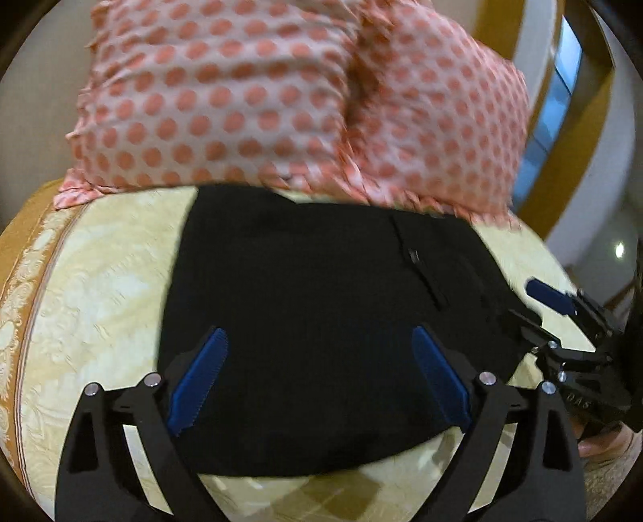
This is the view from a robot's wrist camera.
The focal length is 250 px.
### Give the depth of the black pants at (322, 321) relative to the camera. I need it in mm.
From the viewpoint of this photo, the black pants at (322, 321) is 165 millimeters away.

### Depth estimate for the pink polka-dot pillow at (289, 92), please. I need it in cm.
The pink polka-dot pillow at (289, 92) appears at a camera distance of 26 centimeters.

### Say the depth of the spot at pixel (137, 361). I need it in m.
The spot at pixel (137, 361) sits 0.13 meters from the camera.

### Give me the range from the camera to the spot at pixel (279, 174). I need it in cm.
From the viewpoint of this photo, the spot at pixel (279, 174) is 31 centimeters away.

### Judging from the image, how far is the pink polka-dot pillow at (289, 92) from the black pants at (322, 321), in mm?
distance from the pink polka-dot pillow at (289, 92) to the black pants at (322, 321) is roughly 276 millimeters

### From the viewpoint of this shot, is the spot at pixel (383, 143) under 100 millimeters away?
No.

